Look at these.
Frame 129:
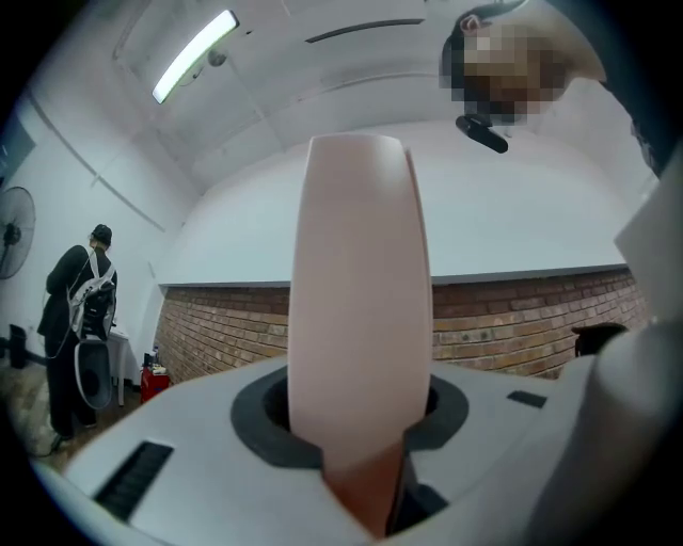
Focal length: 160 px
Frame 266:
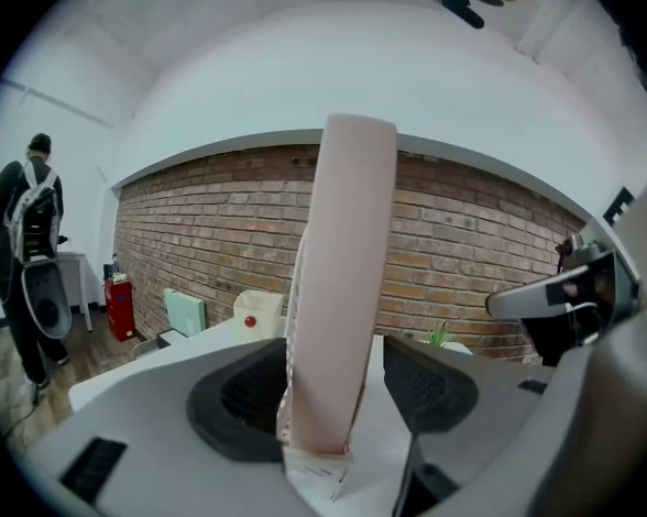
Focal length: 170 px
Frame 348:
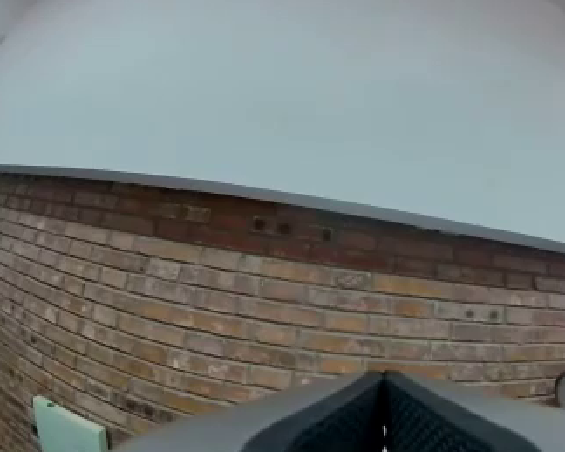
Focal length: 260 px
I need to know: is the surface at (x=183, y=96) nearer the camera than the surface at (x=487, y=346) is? no
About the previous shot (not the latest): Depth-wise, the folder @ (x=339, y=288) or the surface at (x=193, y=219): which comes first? The folder @ (x=339, y=288) sits closer.
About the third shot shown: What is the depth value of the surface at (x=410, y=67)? Depth: 70.2 cm.
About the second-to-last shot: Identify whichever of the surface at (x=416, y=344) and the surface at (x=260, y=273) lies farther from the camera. The surface at (x=260, y=273), it's more distant.
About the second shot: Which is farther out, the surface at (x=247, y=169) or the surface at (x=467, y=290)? The surface at (x=247, y=169) is the farther one.
